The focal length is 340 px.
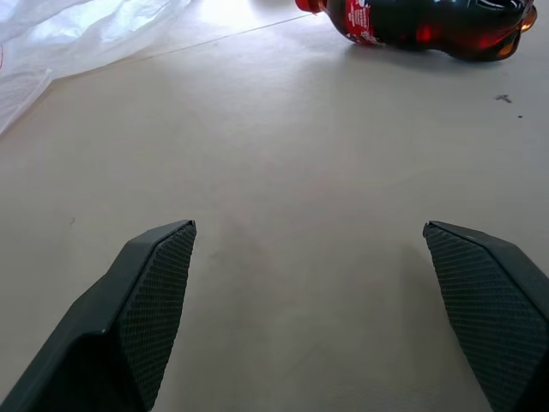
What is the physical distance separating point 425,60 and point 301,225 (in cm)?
14.4

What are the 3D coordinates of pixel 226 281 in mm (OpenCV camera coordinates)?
(-16, 24, 112)

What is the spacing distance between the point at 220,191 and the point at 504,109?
5.64 inches

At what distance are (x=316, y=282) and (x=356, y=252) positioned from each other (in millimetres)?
17

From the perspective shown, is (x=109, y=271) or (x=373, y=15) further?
(x=373, y=15)

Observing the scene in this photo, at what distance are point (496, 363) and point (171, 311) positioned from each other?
0.234 ft

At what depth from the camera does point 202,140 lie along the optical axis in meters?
0.171

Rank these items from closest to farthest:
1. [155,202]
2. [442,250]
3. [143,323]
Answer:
[143,323] < [442,250] < [155,202]

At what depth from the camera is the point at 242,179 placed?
148 millimetres

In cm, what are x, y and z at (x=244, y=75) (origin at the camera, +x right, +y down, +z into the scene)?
(-1.9, -8.5, 21.3)

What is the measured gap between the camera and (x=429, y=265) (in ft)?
0.342

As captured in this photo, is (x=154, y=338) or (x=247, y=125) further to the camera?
(x=247, y=125)

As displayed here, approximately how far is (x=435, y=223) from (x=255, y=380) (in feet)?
0.215

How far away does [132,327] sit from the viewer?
0.199 feet

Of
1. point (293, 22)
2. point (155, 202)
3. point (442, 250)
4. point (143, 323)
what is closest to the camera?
point (143, 323)

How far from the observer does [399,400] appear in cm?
8.2

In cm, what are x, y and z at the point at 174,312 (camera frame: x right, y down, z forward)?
(-2.5, 2.6, 8.4)

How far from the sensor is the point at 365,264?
0.357ft

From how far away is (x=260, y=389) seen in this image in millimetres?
89

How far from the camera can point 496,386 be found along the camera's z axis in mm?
68

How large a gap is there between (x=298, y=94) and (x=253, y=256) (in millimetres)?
110

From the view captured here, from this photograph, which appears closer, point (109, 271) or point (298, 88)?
point (109, 271)

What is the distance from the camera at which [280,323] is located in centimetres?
10.0
